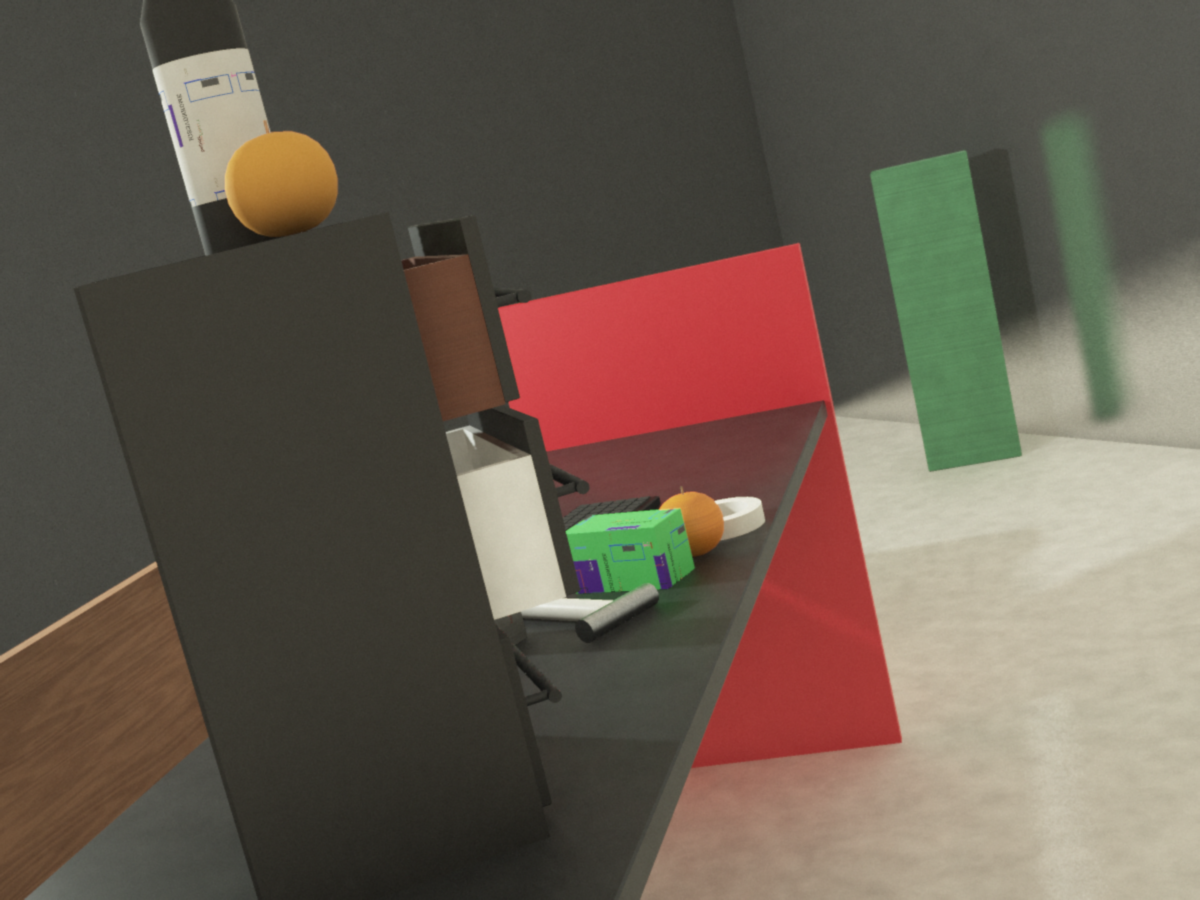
### Estimate the distance between the camera and the box located at (630, 550). Report lengths in centimetres.
Approx. 172.0 cm.

### Estimate the distance between the camera and the spot at pixel (747, 238). Report lengths in centimetres.
Approx. 557.8 cm.

### Estimate the distance between the camera and the spot at pixel (471, 715). Report lengths in centimetres.
Approx. 111.6 cm.

### Estimate the distance between the camera and the spot at pixel (430, 812). Report lengths in centimetres.
Approx. 111.6 cm.

### Estimate the distance between the camera and the spot at pixel (98, 0). Report lengths in centimetres.
Approx. 453.9 cm.

### Estimate the distance between the camera and the spot at pixel (273, 472). Report lengths in centimetres.
Approx. 105.3 cm.

